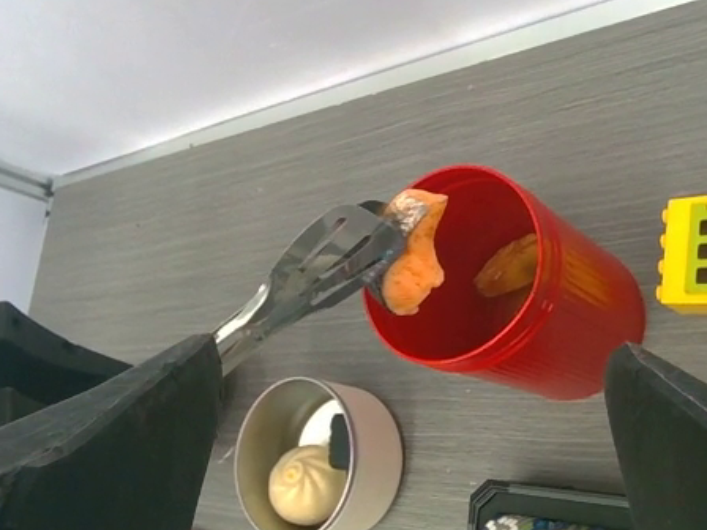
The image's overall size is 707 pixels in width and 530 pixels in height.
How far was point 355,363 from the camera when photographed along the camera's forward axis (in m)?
0.556

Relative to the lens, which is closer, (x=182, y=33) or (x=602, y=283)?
(x=602, y=283)

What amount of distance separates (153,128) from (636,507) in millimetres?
780

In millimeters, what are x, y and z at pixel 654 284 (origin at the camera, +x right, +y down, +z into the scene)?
(190, 12, 415)

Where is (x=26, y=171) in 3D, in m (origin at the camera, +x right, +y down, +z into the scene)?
(-0.456, -0.132, 1.009)

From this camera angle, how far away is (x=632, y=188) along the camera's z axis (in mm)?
441

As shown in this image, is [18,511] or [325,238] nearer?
[18,511]

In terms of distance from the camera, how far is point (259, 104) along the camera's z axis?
736mm

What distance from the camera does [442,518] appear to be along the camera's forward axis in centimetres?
47.0

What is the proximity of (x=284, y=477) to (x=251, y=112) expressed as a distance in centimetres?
39.7

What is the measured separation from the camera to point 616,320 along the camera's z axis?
0.373m

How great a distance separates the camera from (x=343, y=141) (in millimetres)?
636

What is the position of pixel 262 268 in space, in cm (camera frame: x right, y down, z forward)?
(-8.4, 0.4, 66.2)

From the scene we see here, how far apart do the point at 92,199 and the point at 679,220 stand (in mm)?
745

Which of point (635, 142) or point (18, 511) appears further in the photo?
point (635, 142)

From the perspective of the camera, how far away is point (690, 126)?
1.397 feet

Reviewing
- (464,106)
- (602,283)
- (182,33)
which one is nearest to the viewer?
(602,283)

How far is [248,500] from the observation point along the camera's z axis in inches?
20.17

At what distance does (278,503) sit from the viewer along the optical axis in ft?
1.665

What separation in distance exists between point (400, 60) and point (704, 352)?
37.2 cm

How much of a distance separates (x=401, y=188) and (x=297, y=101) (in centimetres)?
18.4

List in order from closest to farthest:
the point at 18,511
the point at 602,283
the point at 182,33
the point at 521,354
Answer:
the point at 18,511, the point at 521,354, the point at 602,283, the point at 182,33

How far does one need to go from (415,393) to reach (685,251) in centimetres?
22.4
